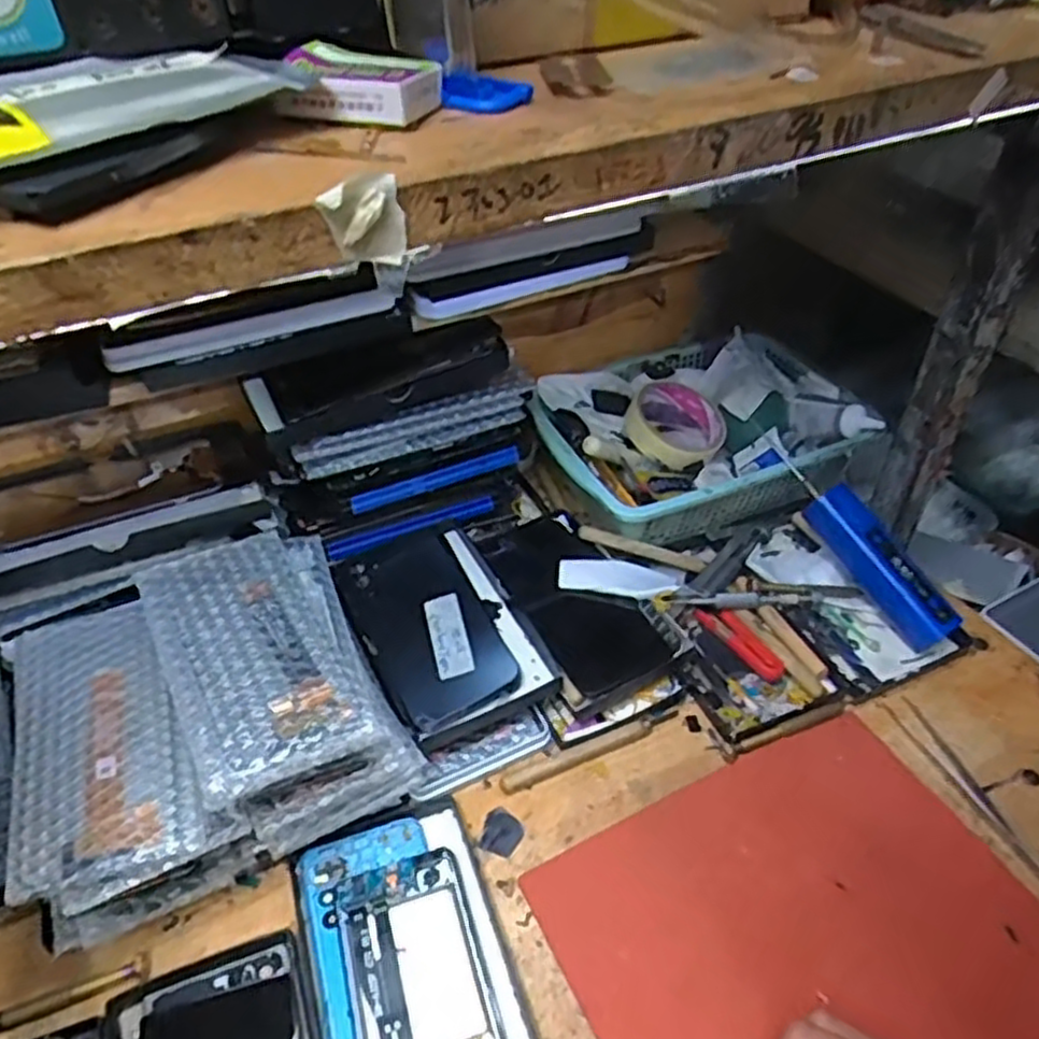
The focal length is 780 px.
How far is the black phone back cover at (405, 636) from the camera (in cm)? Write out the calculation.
Edges: (380, 547), (468, 714)
Real span: about 13.5 cm
Span in the image = sqrt((468 - 380)^2 + (714 - 547)^2) = 189 px
Depth = focal length * real span / span in the image = 780 * 13.5 / 189 = 55.7 cm
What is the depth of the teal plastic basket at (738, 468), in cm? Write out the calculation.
Edges: (561, 473), (861, 402)
Real span: about 27.6 cm
Span in the image = sqrt((861 - 561)^2 + (473 - 402)^2) = 308 px
Depth = focal length * real span / span in the image = 780 * 27.6 / 308 = 69.9 cm
